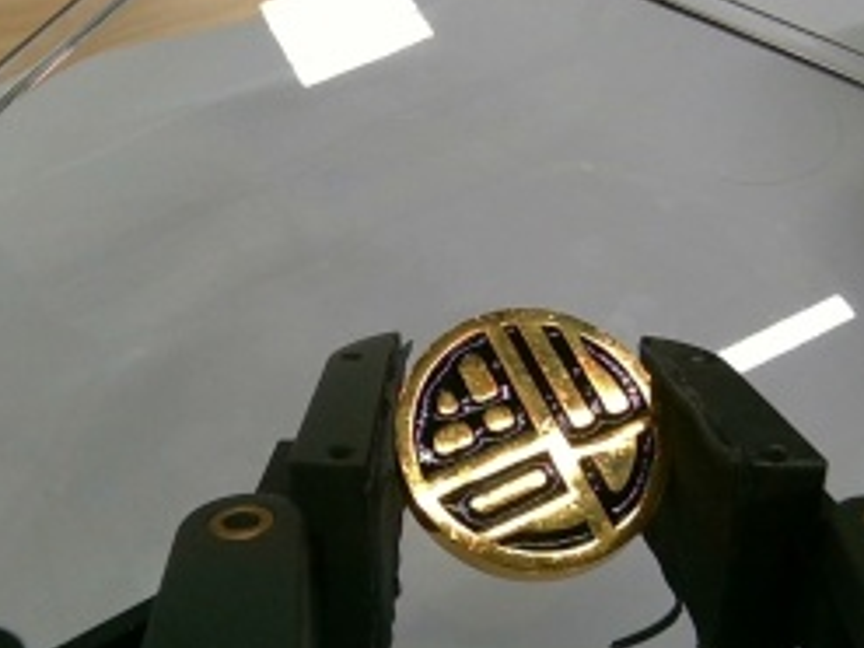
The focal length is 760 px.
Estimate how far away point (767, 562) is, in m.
0.076
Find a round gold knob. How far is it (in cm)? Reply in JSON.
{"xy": [529, 443], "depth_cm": 9.1}
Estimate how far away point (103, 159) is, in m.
0.206
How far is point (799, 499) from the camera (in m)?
0.074
